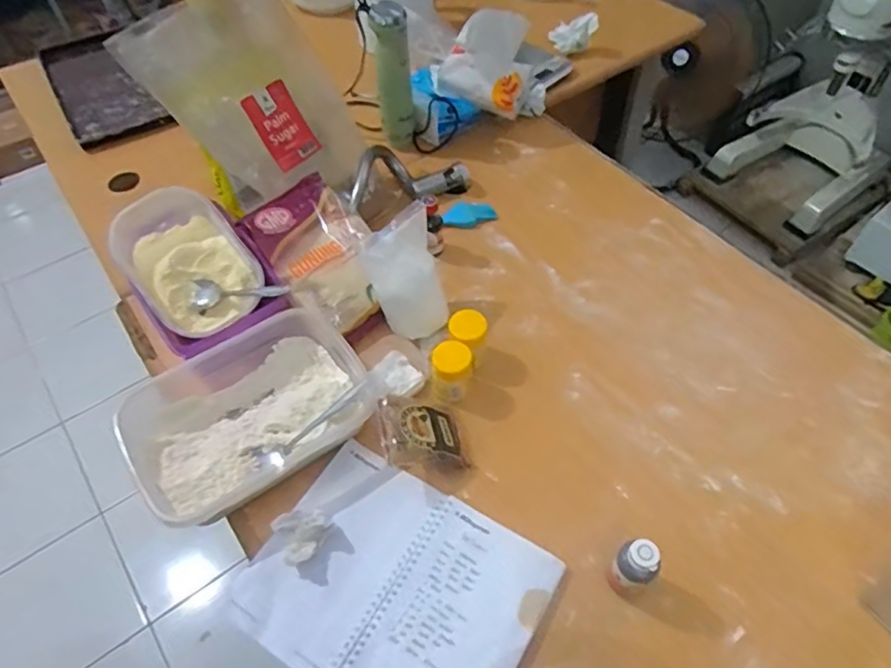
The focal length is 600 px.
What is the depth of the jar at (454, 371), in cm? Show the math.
Edge pixels: (451, 339), (451, 402)
Real size ≈ 7.3 cm
Size in the image = 402 - 339 = 63 px
Depth = focal length * real size / size in the image = 600 * 7.3 / 63 = 69.5 cm
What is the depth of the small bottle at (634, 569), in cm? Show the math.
Edge pixels: (634, 538), (634, 590)
Real size ≈ 4.7 cm
Size in the image = 590 - 538 = 52 px
Depth = focal length * real size / size in the image = 600 * 4.7 / 52 = 54.2 cm
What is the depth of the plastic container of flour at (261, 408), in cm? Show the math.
Edge pixels: (133, 478), (354, 352)
Real size ≈ 28.3 cm
Size in the image = sqrt((354 - 133)^2 + (478 - 352)^2) = 254 px
Depth = focal length * real size / size in the image = 600 * 28.3 / 254 = 66.9 cm
